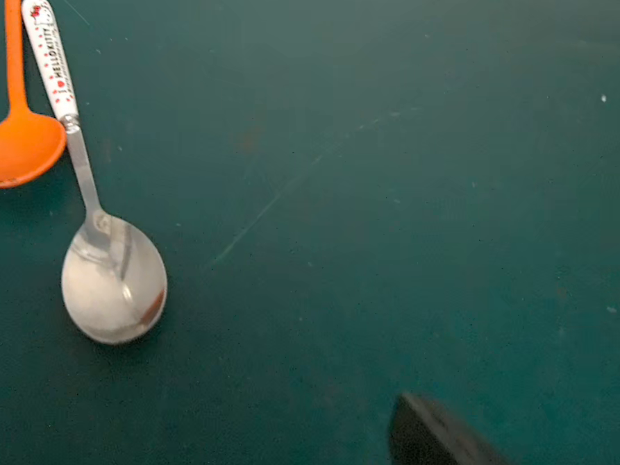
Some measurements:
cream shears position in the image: No cream shears in this image.
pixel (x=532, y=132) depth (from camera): 9.7 inches.
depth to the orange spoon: 7.1 inches.
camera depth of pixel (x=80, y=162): 6.9 inches.
